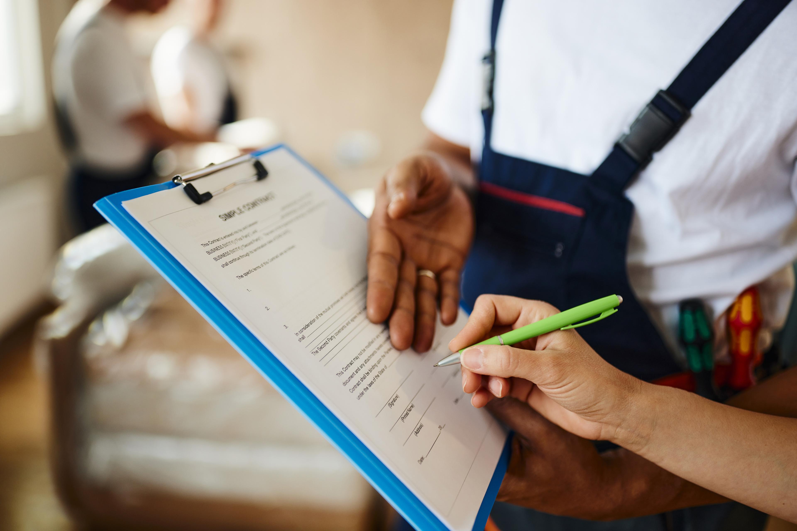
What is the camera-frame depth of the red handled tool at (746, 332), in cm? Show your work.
Edges: (744, 290), (744, 388)
Actual size across the view ≈ 12.9 cm
Apparent size = 388 - 290 = 98 px
Focal length ≈ 480 px
Depth = focal length · actual size / apparent size = 480 · 12.9 / 98 = 63.2 cm
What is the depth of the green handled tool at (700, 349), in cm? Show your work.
Edges: (694, 299), (700, 395)
Actual size across the view ≈ 12.6 cm
Apparent size = √((700 - 694)² + (395 - 299)²) = 96 px
Depth = focal length · actual size / apparent size = 480 · 12.6 / 96 = 63.0 cm
